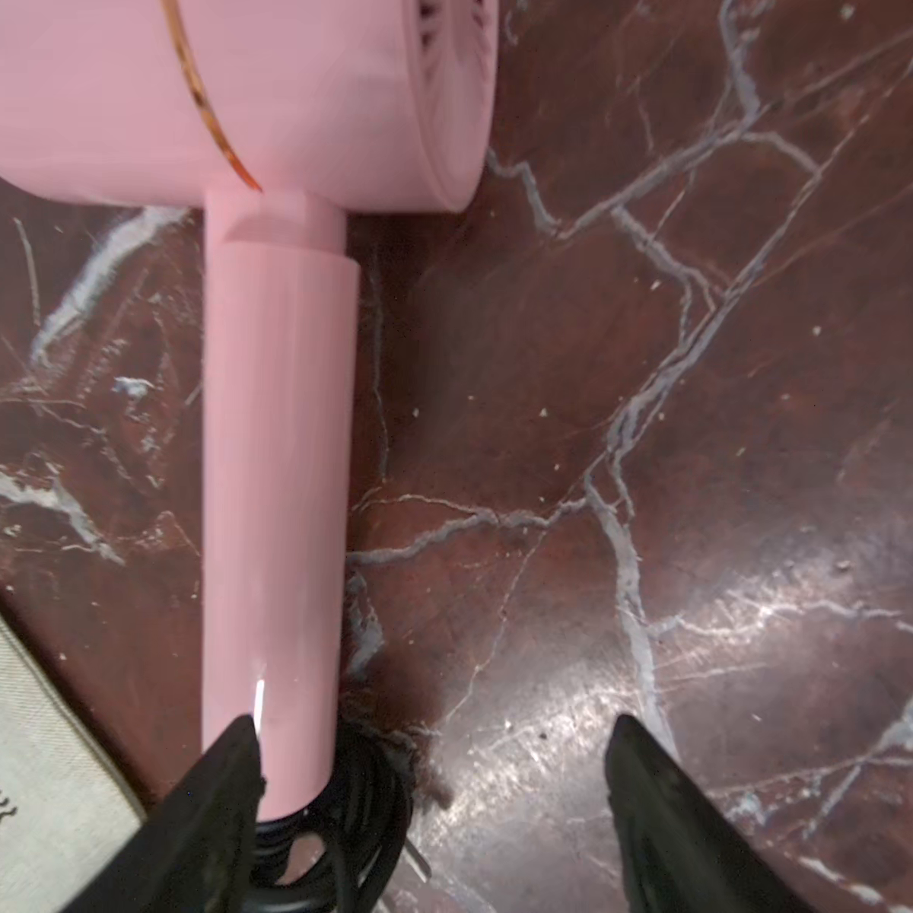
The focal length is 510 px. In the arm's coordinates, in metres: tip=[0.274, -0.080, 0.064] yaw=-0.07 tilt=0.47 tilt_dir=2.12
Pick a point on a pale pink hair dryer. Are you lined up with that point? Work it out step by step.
Pale pink hair dryer: at (181, 103)
Spot straight below the gripper: (486, 623)
Offset right in the picture ≈ -0.046 m
Offset up in the picture ≈ 0.108 m
Picture right, in the arm's axes = (cos(yaw), sin(yaw)) = (cos(-0.07), sin(-0.07)) = (0.998, -0.070)
Picture up, in the arm's axes = (-sin(yaw), cos(yaw)) = (0.070, 0.998)
Move = offset right × picture right + offset up × picture up = -0.046 × (0.998, -0.070) + 0.108 × (0.070, 0.998) = (-0.038, 0.111) m
Target = tip + move = (0.274, -0.080) + (-0.038, 0.111) = (0.236, 0.031) m
Length of the move = √((-0.038)² + 0.111²) = 0.117 m
Lined up (within 0.02 m)? 0.117 ≥ 0.02, so no
